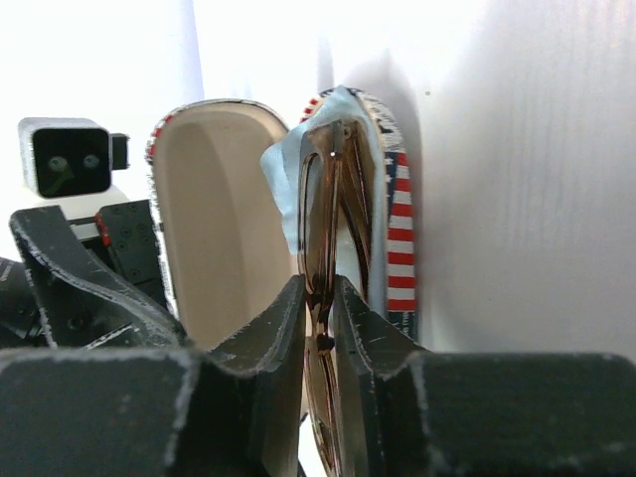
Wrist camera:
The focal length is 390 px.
* **foreground pick, the light blue cloth near 282,194 vs the brown-amber sunglasses near 333,194:** brown-amber sunglasses
* **foreground pick, the surface at 302,105 vs the surface at 318,151:** surface at 318,151
* **foreground pick, the lid near 214,219 vs the surface at 67,252:** lid near 214,219
